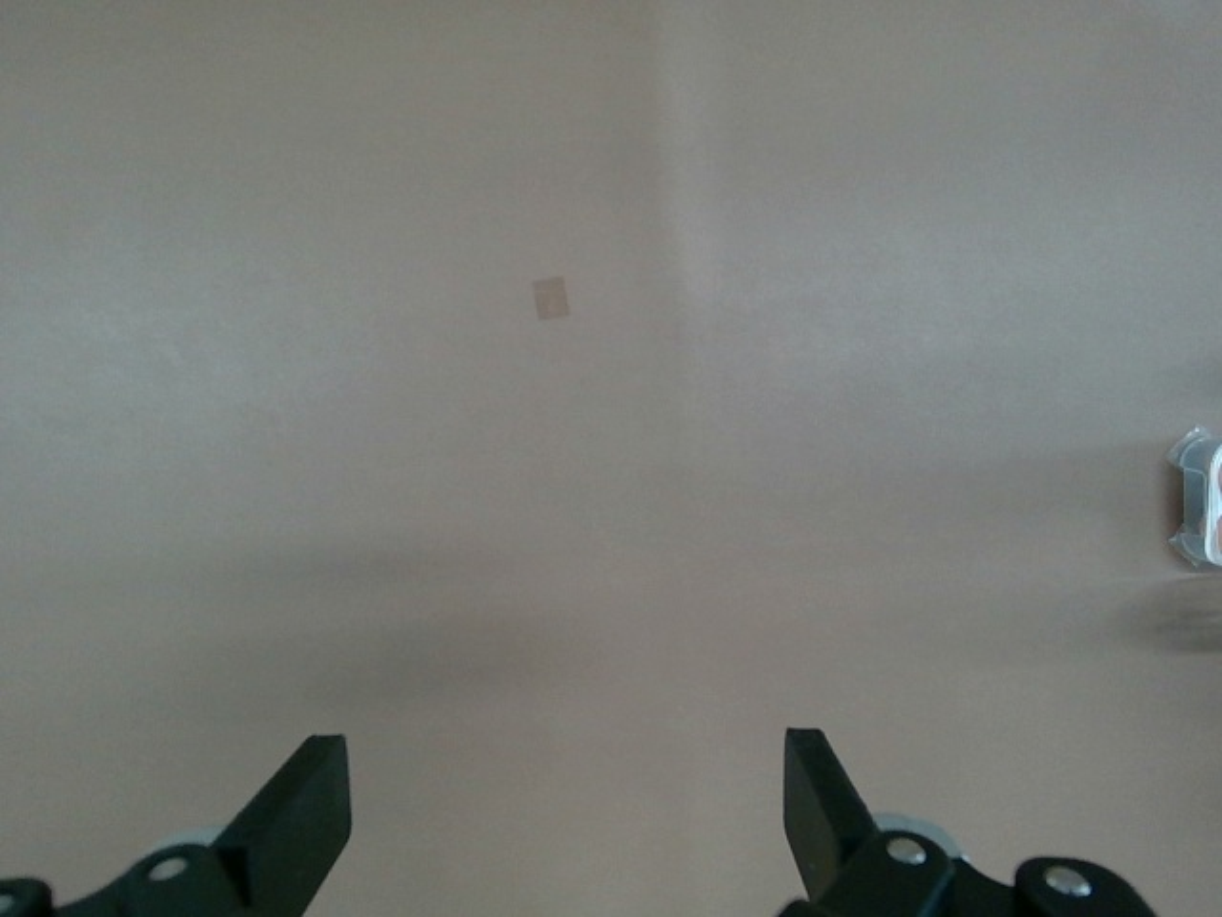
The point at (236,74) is 0 millimetres above the work surface.
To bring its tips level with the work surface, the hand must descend 406 millimetres.
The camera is 563 millimetres above the work surface.
